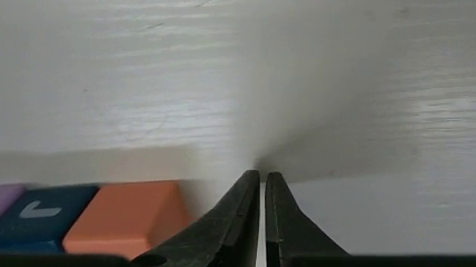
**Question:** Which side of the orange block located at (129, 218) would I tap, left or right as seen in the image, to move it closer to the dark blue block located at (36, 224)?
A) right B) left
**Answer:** A) right

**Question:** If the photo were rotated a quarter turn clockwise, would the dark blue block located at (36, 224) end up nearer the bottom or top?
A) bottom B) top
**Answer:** B) top

